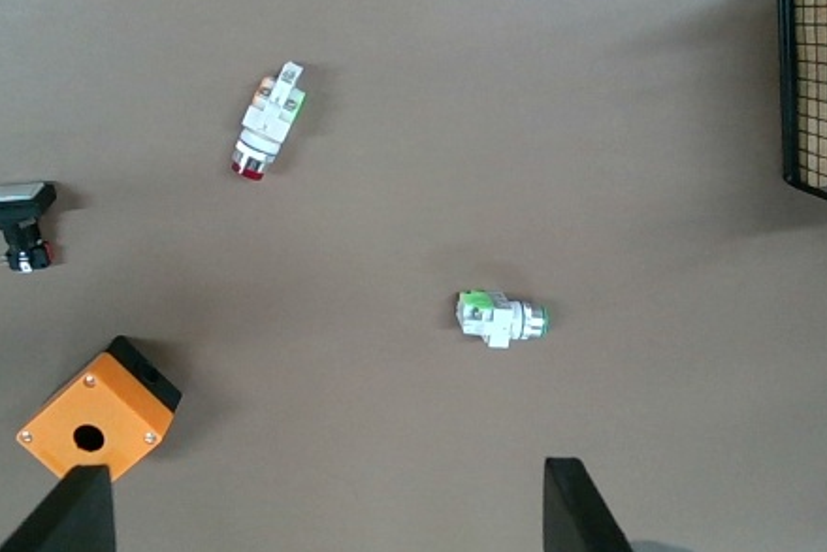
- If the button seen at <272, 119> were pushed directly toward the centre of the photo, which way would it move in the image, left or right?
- right
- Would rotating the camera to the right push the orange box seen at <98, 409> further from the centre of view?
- yes
